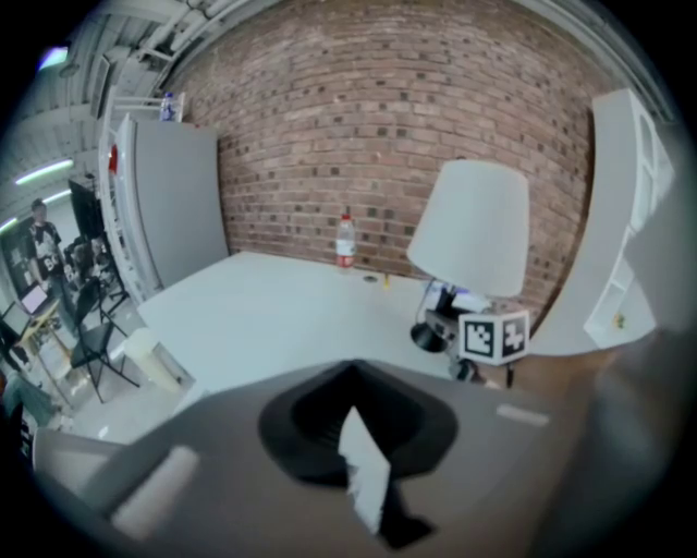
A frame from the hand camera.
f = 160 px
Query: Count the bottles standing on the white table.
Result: One bottle.
Query: Give me the range from the camera to the lamp located at column 475, row 227. [millimeters] Answer in JSON.
Result: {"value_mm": 170}
Query: Check the photo: how much farther is pixel column 328, row 342 than pixel column 485, row 276 (millimeters)? Answer in JSON.
Result: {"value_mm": 184}
Query: Checking: how far is the lamp located at column 475, row 227 from pixel column 259, row 354 (millimeters)? Answer in JSON.
Result: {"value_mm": 440}
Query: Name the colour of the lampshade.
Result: White.
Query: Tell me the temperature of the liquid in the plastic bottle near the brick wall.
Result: I can't tell the liquid's temperature from a photo.
